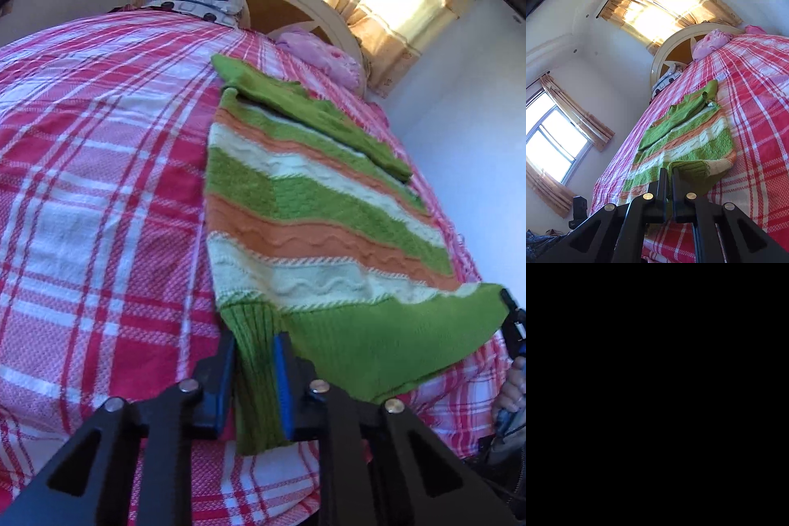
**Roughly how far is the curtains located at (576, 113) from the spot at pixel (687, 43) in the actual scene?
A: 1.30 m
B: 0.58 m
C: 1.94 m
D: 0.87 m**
C

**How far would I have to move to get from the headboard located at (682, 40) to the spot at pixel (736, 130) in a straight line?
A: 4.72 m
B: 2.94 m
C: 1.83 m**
C

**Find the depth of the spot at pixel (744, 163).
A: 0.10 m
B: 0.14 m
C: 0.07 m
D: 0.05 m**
B

